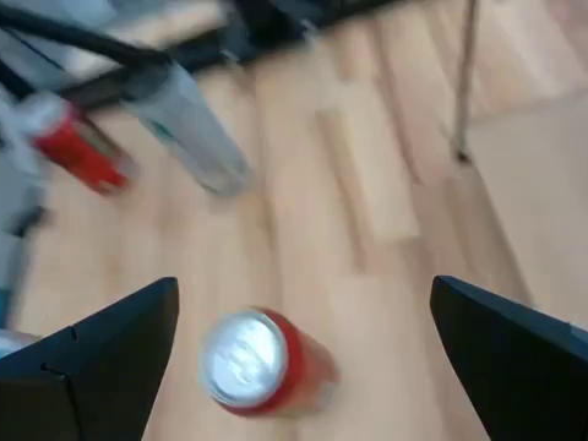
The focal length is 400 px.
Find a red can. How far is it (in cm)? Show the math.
Location: (268, 373)
Edges: (234, 413), (297, 330)
Span in the image = √((297 - 234)² + (413 - 330)²) = 104 px
True span ≈ 5.9 cm
Depth = focal length × true span / span in the image = 400 × 5.9 / 104 = 22.7 cm
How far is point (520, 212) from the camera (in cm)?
29.2
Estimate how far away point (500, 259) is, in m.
0.325
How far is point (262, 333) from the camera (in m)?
0.234
